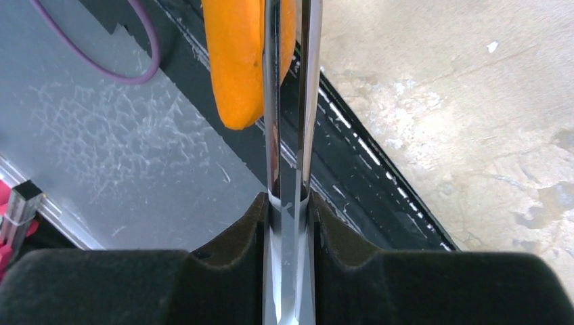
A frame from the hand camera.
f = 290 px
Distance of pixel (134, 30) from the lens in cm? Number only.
26.1
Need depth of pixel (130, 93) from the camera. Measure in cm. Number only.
30.2
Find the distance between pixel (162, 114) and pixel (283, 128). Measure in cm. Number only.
13.5
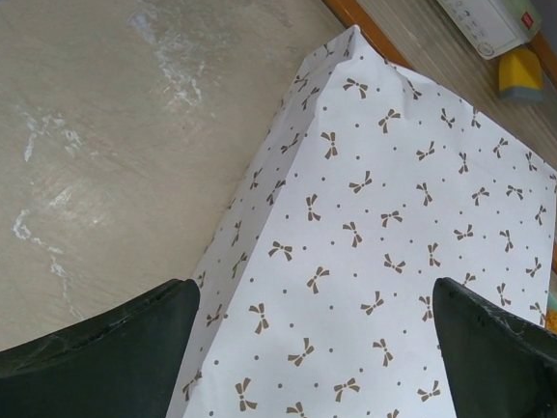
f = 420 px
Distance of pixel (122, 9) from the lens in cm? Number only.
31.2
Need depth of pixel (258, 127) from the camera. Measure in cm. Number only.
33.8
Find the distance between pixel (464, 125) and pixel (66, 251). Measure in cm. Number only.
30.1
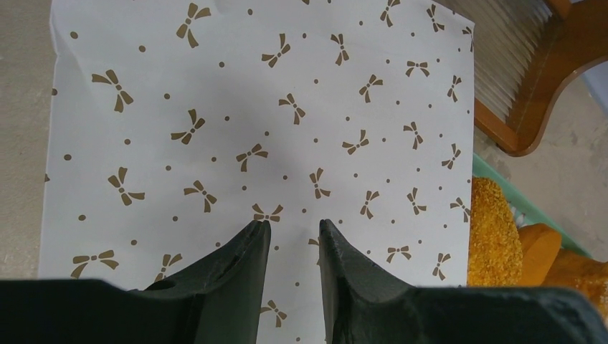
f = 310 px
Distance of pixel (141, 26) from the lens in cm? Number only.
12.8
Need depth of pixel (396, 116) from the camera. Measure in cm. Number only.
19.4
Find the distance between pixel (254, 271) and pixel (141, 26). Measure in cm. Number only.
11.0
